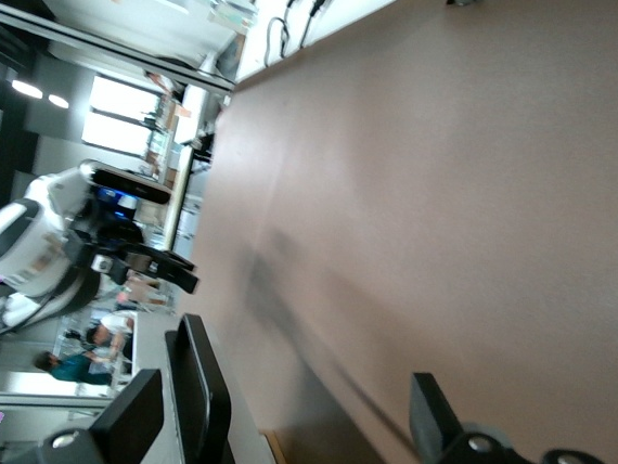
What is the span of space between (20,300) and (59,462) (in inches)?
22.01

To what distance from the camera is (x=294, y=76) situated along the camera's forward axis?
74.8 cm

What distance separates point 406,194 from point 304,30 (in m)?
0.520

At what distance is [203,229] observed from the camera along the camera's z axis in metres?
1.301

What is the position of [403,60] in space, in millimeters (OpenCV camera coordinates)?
(94, -170, 409)

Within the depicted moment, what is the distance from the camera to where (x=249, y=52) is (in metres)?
1.225

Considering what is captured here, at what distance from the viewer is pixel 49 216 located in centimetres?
52.5

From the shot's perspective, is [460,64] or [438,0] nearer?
[460,64]

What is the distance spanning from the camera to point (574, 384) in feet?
0.657

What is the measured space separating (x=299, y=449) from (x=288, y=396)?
0.065 meters

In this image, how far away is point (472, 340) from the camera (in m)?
0.264

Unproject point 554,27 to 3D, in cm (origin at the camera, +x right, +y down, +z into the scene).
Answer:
(15.1, -12.6, 25.2)

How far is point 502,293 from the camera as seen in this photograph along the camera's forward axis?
0.820ft

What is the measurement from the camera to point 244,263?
0.792 meters

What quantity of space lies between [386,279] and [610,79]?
0.701ft

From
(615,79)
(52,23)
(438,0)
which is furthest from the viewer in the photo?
(52,23)

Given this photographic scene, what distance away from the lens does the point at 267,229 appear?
2.319ft

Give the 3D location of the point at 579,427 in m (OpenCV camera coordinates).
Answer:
(0.128, 0.092, 0.194)

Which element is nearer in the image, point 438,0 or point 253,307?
point 438,0

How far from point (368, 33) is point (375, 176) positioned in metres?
0.203

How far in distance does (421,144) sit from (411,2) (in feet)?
0.557

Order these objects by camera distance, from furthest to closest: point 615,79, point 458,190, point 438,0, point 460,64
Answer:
point 438,0 > point 460,64 > point 458,190 > point 615,79

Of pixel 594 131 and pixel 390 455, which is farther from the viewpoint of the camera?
pixel 390 455
